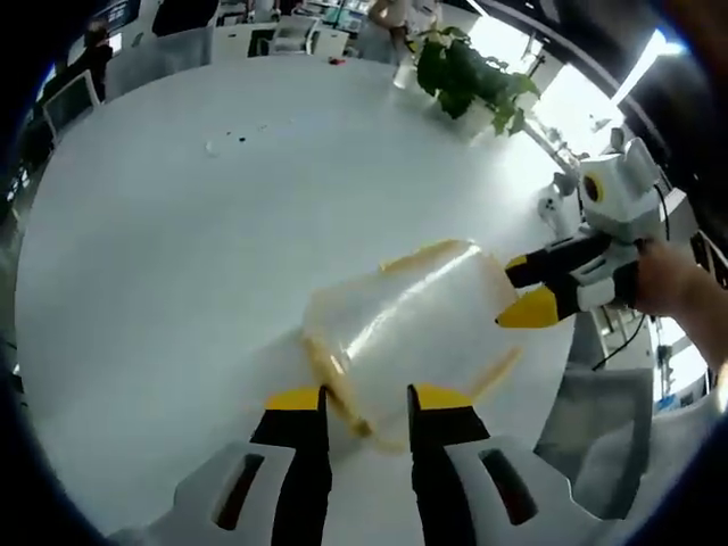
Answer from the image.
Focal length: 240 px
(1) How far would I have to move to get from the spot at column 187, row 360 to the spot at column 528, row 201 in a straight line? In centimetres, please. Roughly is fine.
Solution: Best guess: 72 cm.
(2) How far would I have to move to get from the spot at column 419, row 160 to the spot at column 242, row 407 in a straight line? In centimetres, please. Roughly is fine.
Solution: Best guess: 43 cm.
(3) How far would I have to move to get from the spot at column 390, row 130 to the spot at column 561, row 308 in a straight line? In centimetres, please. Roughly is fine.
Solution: Best guess: 43 cm.
